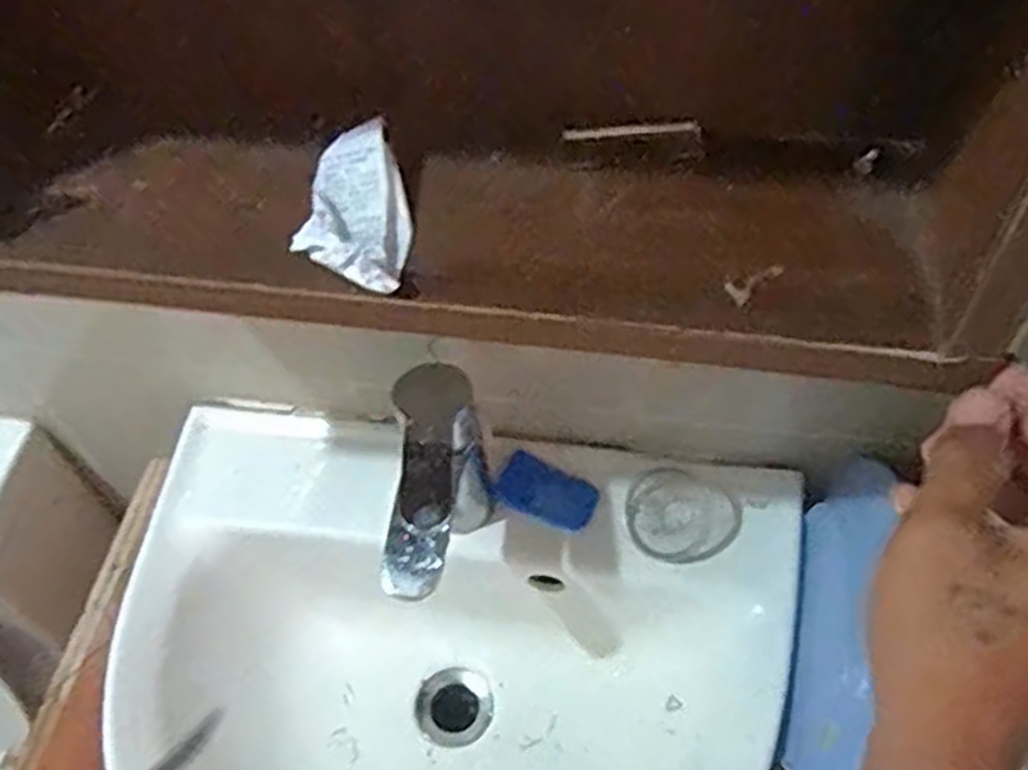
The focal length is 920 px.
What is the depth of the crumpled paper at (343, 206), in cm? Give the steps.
Endpoints: (379, 117), (379, 294)
Actual size: about 7.7 cm
Size in the image = 294 - 117 = 177 px
Depth = focal length * actual size / size in the image = 920 * 7.7 / 177 = 40.0 cm
